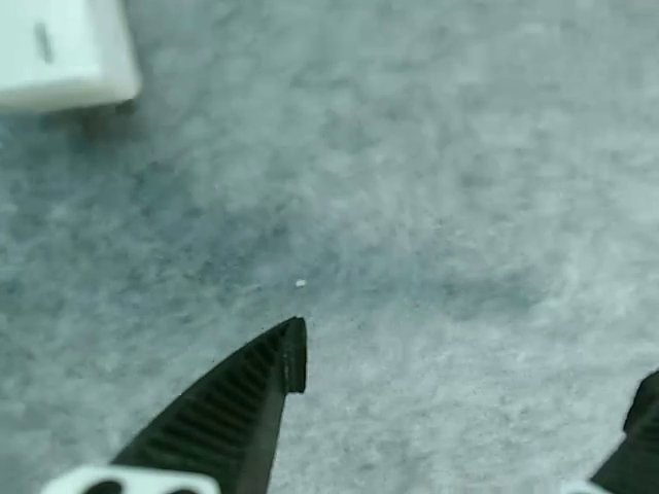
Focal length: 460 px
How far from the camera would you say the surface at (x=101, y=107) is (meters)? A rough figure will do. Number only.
0.11
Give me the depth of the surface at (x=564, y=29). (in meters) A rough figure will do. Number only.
0.11
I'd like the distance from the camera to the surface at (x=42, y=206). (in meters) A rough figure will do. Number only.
0.12
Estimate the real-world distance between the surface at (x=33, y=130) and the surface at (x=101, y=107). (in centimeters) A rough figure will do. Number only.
2
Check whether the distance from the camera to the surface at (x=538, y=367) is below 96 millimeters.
No.
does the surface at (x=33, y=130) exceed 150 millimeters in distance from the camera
No.
